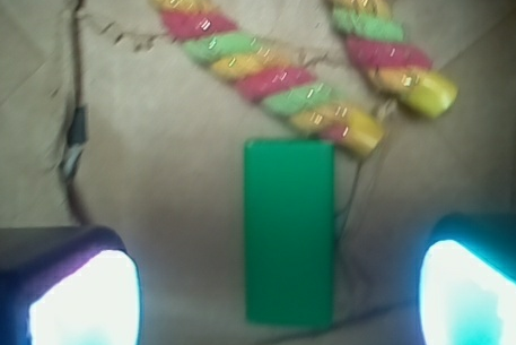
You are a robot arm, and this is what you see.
(1) Give an estimate of the overall length of the green block located at [289, 231].
Solution: It comes to about 6.1 cm.
(2) What's the green block located at [289, 231]'s width?
Solution: roughly 2.9 cm
